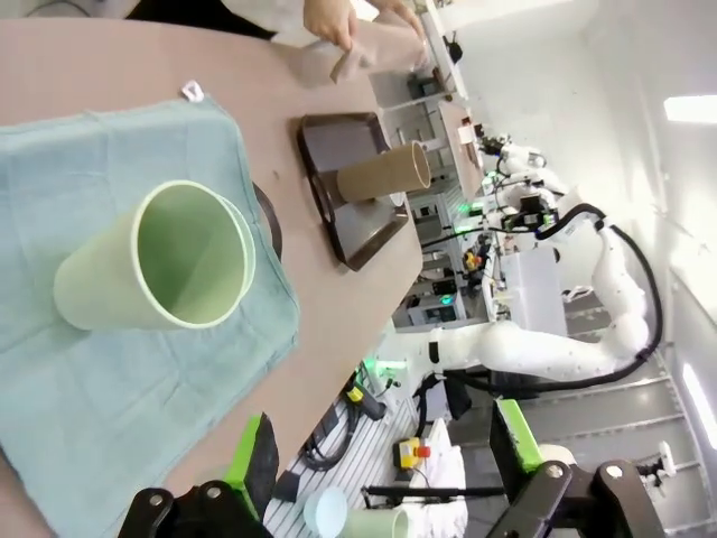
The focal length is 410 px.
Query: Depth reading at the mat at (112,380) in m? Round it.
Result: 0.30 m
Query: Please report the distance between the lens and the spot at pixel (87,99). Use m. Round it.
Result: 0.31 m
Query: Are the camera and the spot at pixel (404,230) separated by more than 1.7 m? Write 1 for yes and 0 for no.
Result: 0
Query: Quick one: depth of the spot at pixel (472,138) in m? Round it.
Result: 2.62 m
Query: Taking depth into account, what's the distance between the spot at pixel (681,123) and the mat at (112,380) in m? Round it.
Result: 3.97 m
